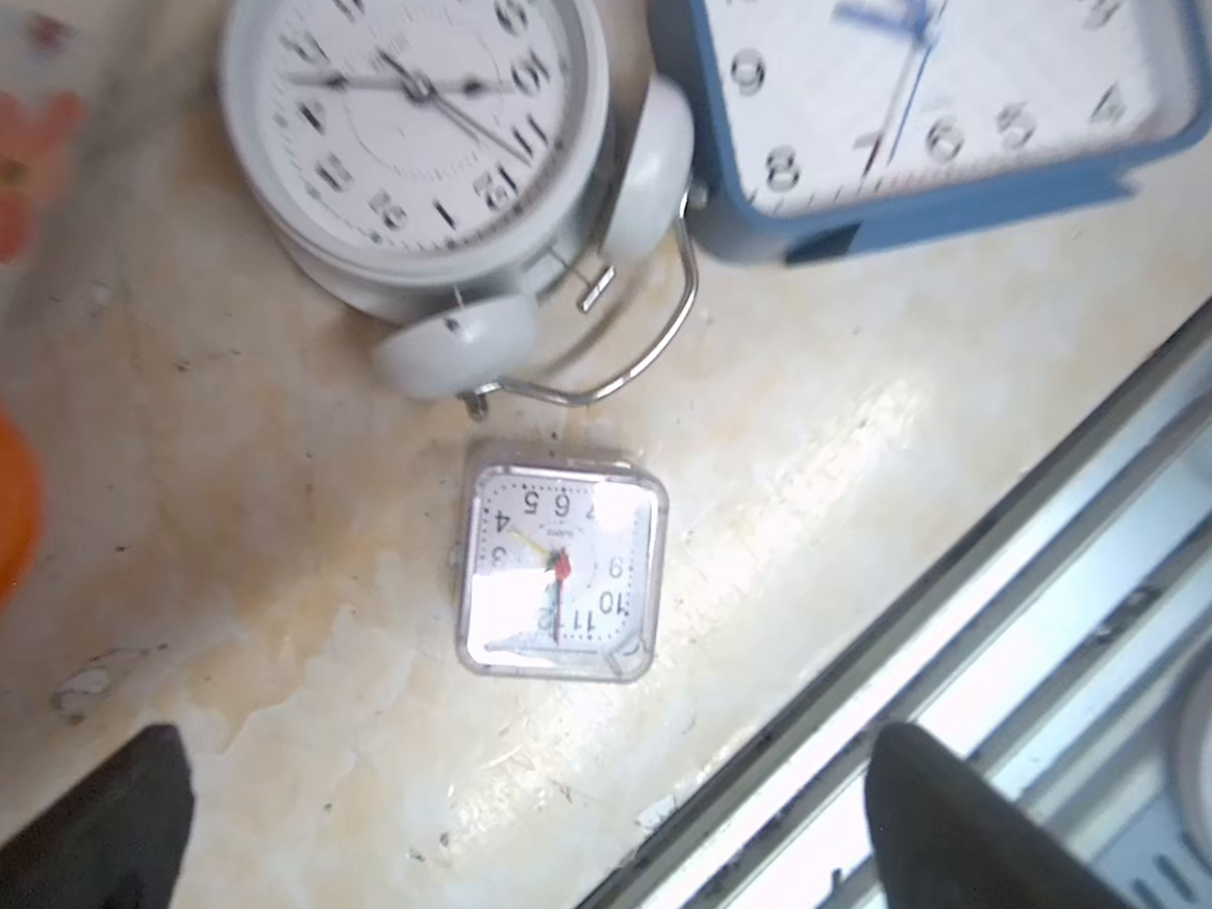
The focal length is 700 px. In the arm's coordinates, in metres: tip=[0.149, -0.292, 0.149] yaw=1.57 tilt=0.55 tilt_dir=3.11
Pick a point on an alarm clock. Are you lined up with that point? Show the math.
Alarm clock: at (934, 48)
Going straight down, the gripper lands at: (517, 579)
Error right in the image ≈ 0.123 m
Error up in the image ≈ 0.147 m
Image right, in the arm's axes = (cos(yaw), sin(yaw)) = (cos(1.57), sin(1.57)) = (0.001, 1.000)
Image up, in the arm's axes = (-sin(yaw), cos(yaw)) = (-1.000, 0.001)
Move = error right × image right + error up × image up = 0.123 × (0.001, 1.000) + 0.147 × (-1.000, 0.001) = (-0.147, 0.123) m
Target = tip + move = (0.149, -0.292) + (-0.147, 0.123) = (0.002, -0.169) m
Length of the move = √((-0.147)² + 0.123²) = 0.192 m
Lined up (within 0.02 m)? 0.192 ≥ 0.02, so no
